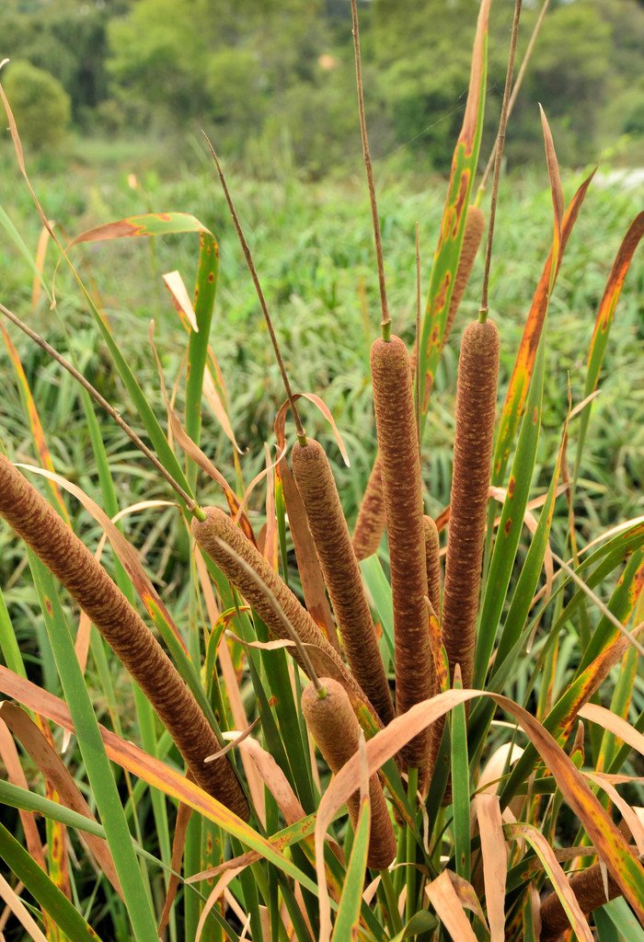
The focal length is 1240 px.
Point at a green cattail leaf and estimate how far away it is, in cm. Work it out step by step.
Position in the image: (511, 522)
Endpoints: (477, 685), (545, 341)
Size in pixels = √((545 − 477)² + (685 − 341)²) = 351 px
Actual size ≈ 17.0 cm
Depth = focal length × actual size ÷ size in pixels = 1240 × 17.0 ÷ 351 = 60.1 cm
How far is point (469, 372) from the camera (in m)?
0.543
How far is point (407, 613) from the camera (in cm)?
56.3
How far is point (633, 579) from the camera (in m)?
0.595
